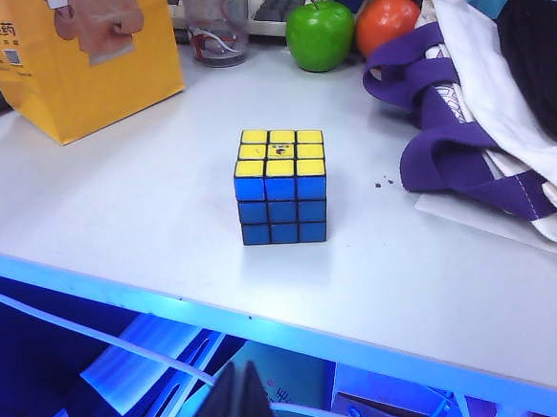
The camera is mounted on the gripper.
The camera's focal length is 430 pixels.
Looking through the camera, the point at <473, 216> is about 31.3 cm away.
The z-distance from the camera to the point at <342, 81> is 50.1 cm.
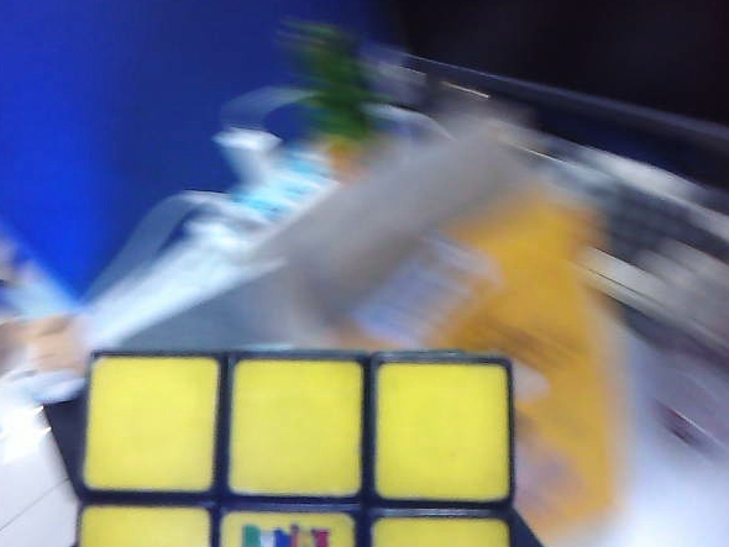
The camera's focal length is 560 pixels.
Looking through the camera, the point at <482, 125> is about 29.8 cm away.
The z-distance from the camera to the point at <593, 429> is 31.0 cm.
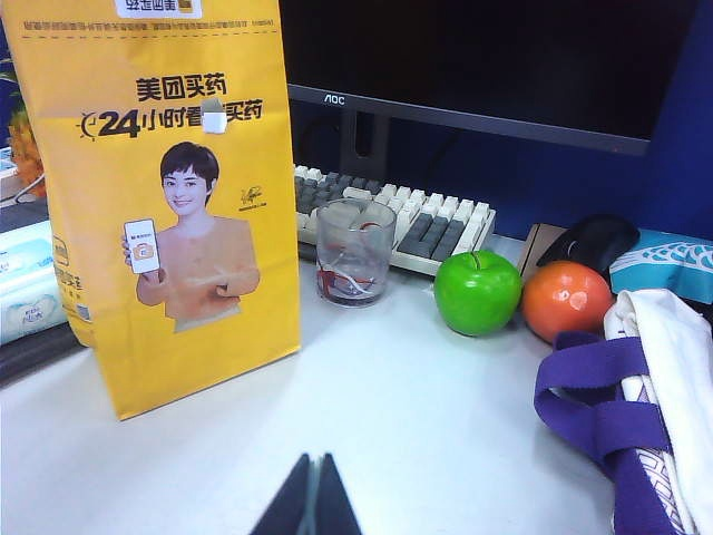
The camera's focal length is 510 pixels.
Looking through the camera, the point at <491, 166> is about 64.6 cm away.
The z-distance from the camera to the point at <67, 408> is 37.4 cm.
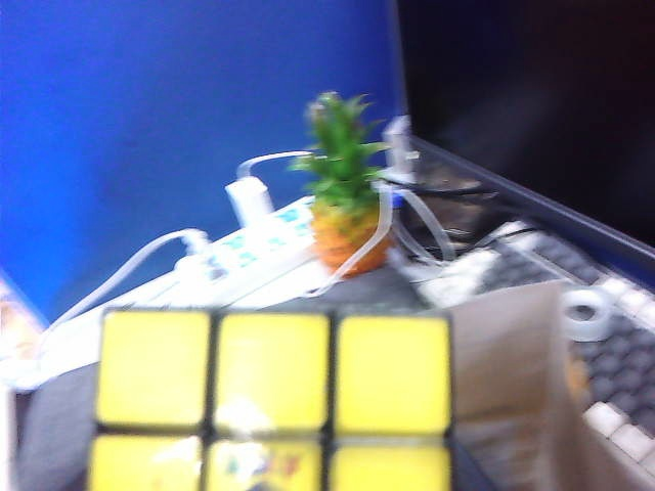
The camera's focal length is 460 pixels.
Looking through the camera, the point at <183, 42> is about 52.0 cm away.
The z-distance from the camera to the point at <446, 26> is 34.8 cm.
